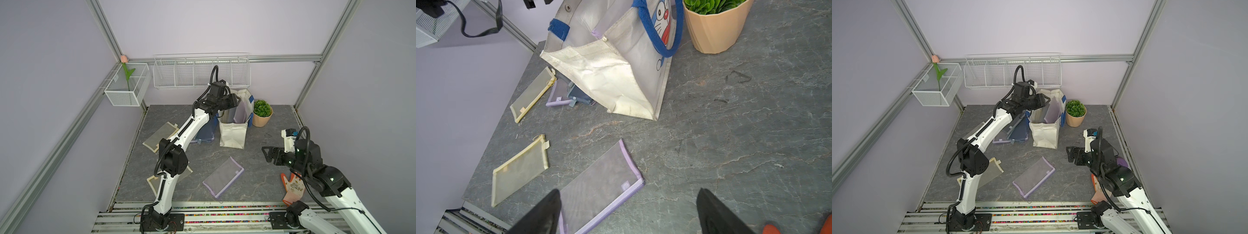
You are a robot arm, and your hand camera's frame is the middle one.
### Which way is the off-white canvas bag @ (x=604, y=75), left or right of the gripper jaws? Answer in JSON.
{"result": "left"}

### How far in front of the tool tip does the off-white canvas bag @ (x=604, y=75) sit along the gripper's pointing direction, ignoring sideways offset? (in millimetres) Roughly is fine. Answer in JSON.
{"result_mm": 248}

